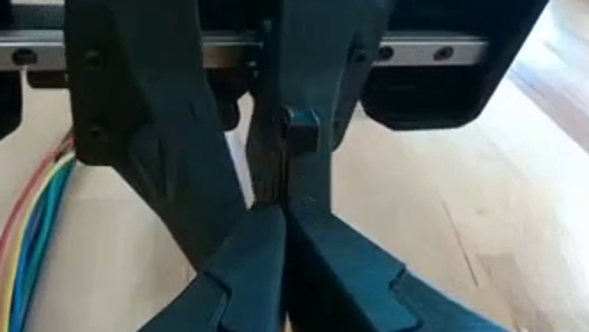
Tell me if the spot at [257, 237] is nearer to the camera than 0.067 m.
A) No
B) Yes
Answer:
A
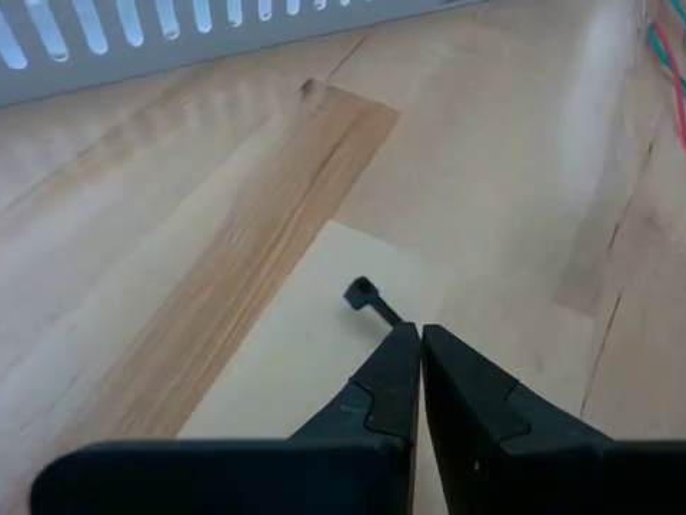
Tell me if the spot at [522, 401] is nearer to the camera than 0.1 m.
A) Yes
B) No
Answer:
A
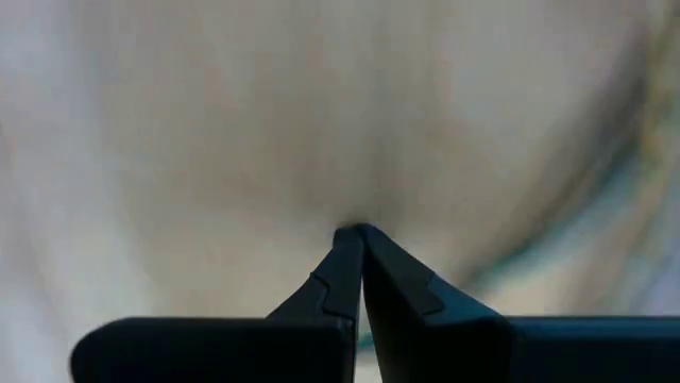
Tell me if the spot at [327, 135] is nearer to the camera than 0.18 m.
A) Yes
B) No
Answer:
A
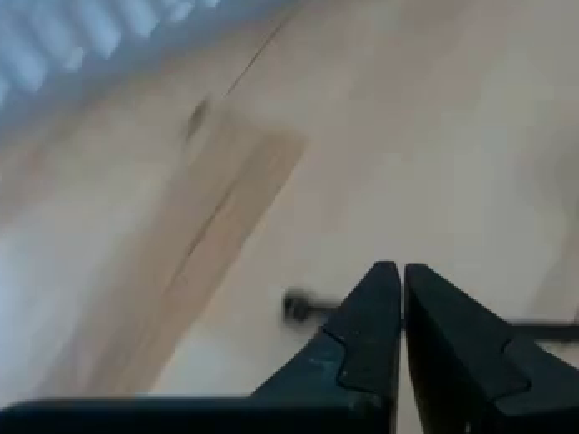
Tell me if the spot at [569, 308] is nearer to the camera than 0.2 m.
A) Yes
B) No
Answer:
A
